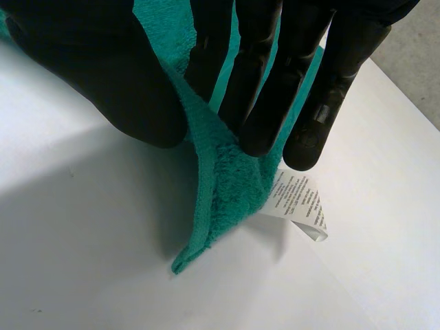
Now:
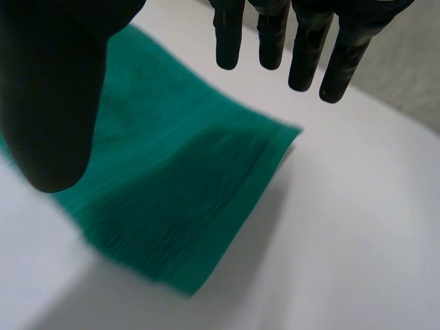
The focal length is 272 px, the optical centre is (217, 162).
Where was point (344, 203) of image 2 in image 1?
[420, 220]
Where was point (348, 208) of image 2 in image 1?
[423, 225]
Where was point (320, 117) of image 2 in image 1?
[406, 134]
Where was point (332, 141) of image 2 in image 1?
[414, 161]
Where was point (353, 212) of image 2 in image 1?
[427, 230]
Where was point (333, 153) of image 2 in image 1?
[415, 172]
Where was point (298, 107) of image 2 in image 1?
[389, 119]
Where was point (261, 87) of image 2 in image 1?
[360, 89]
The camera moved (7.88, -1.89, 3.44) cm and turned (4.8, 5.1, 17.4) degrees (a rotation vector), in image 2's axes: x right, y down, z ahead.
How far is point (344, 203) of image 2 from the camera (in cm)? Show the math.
In image 1: (420, 220)
Lens distortion: small
With the camera's turn undone = (420, 220) rotated by (-4.8, -5.1, -17.4) degrees = (398, 182)
Parallax in x = 398 - 344 = 54 px
Pixels from centre = 398 - 217 = 181 px
Depth = (focal length * move right - pixels from centre * move ahead) / parallax = (272 * 7.88 - 181 * 3.44) / 54 = (2143.36 - 622.64) / 54 = 1520.72 / 54 = 28.2 cm
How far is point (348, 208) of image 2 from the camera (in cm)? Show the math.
In image 1: (423, 225)
Lens distortion: small
With the camera's turn undone = (423, 225) rotated by (-4.8, -5.1, -17.4) degrees = (402, 186)
Parallax in x = 402 - 348 = 54 px
Pixels from centre = 402 - 217 = 185 px
Depth = (focal length * move right - pixels from centre * move ahead) / parallax = (272 * 7.88 - 185 * 3.44) / 54 = (2143.36 - 636.4) / 54 = 1506.96 / 54 = 27.9 cm
